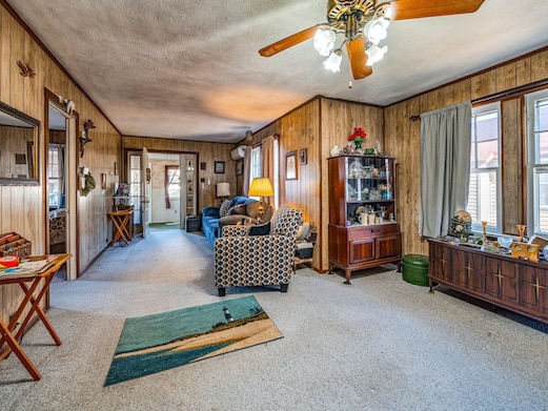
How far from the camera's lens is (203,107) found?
13.9 ft

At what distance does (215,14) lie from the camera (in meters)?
1.94

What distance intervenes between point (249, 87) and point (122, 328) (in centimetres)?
311

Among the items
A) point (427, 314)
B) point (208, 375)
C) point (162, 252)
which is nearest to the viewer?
point (208, 375)

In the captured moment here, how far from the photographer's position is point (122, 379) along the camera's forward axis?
158 centimetres

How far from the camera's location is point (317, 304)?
2724 millimetres

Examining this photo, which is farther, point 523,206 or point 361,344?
point 523,206

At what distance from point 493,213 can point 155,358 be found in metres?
3.77

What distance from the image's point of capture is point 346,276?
3335 mm

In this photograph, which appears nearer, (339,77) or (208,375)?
(208,375)

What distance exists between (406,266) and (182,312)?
9.21ft

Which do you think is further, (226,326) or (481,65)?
(481,65)

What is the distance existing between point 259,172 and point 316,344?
4297mm

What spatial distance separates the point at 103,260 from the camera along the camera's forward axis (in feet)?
13.8

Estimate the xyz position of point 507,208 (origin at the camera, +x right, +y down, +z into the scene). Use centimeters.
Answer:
(255, 3, 294)

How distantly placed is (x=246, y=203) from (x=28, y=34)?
405 cm

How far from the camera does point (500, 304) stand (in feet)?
8.15

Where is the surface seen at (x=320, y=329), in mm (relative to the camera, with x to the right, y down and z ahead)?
(391, 1076, 2232)

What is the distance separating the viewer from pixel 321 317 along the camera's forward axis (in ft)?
7.99

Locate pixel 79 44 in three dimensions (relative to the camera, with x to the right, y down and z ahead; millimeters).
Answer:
(-1849, -1522, 2318)

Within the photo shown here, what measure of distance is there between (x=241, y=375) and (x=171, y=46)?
283cm

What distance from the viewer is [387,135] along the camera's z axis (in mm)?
4249

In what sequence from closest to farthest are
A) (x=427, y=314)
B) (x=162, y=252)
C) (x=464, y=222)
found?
(x=427, y=314), (x=464, y=222), (x=162, y=252)
